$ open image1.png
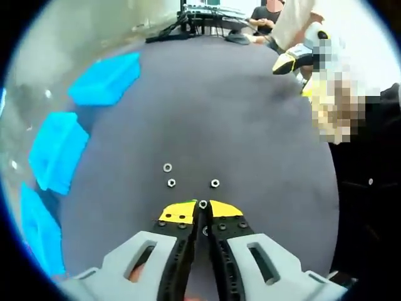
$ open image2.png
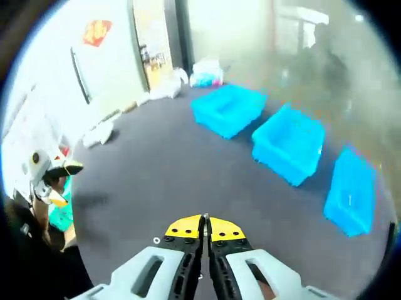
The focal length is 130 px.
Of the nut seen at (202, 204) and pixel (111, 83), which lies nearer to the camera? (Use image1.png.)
the nut seen at (202, 204)
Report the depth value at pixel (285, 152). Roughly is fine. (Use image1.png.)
approximately 16 centimetres
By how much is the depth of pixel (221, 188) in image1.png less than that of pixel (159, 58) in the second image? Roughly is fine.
86 centimetres
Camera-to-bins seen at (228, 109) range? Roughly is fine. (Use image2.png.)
approximately 35 centimetres
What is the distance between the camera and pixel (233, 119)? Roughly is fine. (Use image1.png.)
approximately 18 centimetres
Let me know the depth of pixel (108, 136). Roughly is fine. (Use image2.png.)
approximately 32 centimetres
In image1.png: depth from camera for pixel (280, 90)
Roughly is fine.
approximately 23 centimetres
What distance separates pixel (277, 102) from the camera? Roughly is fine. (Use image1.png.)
approximately 21 centimetres
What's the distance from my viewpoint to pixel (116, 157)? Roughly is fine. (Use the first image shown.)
approximately 14 centimetres
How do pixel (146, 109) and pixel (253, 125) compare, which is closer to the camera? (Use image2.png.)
pixel (253, 125)
